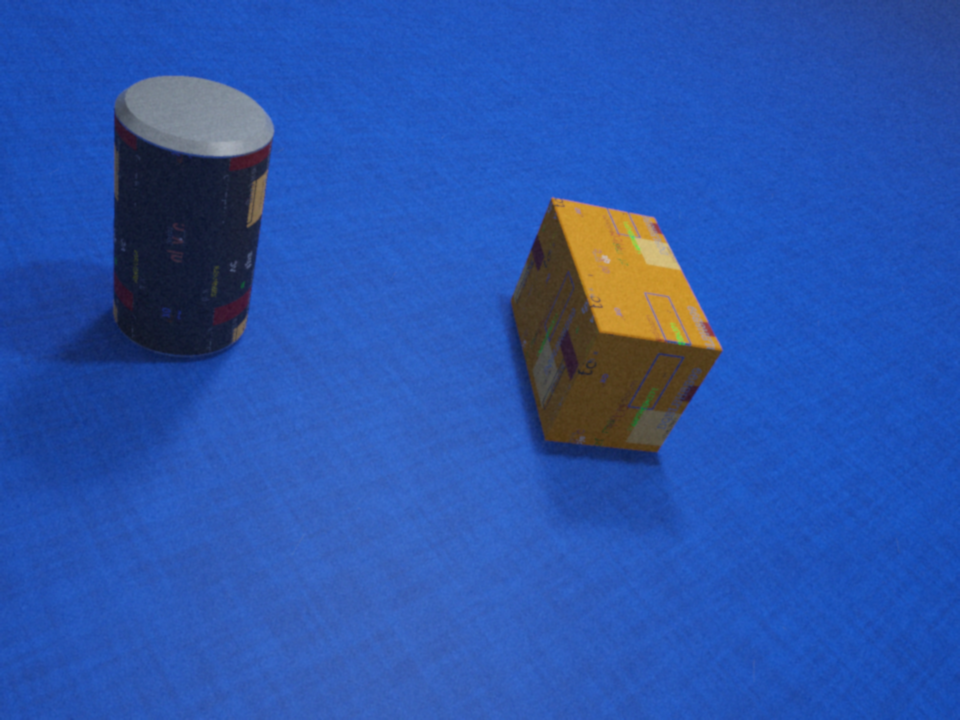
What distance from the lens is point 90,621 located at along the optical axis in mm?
300

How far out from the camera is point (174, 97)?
13.97 inches

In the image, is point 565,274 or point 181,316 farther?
point 565,274

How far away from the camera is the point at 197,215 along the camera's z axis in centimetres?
35.3

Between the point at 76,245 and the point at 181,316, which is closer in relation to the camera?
the point at 181,316

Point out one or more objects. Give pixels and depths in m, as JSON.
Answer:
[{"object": "can", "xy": [187, 212], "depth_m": 0.351}]

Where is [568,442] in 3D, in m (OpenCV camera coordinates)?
(0.048, 0.045, 0.445)

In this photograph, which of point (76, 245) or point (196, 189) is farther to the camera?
point (76, 245)

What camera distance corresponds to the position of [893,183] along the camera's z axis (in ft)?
3.038

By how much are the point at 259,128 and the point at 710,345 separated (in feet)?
0.785

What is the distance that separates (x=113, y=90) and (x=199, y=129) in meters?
0.297

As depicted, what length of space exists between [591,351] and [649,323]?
0.114 feet

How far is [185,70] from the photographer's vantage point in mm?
636

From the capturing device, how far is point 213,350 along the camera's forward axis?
412mm

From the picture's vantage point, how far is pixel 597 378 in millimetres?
414

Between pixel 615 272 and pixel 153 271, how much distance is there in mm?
232

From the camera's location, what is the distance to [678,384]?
42.5 cm

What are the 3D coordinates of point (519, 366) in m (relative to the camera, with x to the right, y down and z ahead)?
(0.024, 0.004, 0.484)
